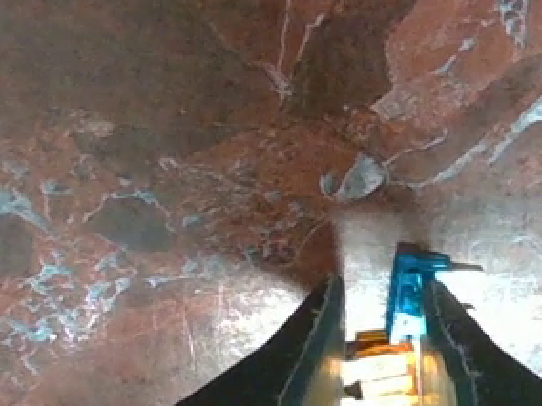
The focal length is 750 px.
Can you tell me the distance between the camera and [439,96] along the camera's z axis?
13.2cm

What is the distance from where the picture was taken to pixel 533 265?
0.481 feet

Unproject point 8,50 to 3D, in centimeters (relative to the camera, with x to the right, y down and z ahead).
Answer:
(-4.3, -2.6, 13.2)

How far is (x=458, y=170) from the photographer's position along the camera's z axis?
0.453 feet

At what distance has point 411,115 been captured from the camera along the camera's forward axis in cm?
13.4

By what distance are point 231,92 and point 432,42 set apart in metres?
0.036

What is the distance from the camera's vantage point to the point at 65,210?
14.5 cm

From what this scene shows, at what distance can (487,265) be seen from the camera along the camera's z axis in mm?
147

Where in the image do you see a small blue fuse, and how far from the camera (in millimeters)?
(411, 286), 148 millimeters

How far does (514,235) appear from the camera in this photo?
144mm

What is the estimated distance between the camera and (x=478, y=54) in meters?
0.128

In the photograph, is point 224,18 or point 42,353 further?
point 42,353

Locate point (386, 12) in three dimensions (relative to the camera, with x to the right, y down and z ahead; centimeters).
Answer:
(2.0, -3.3, 12.6)

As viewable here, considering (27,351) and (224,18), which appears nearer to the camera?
(224,18)

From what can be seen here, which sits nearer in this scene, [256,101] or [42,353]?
[256,101]

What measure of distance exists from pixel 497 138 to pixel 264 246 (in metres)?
0.049

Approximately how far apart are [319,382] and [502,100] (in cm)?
6.0
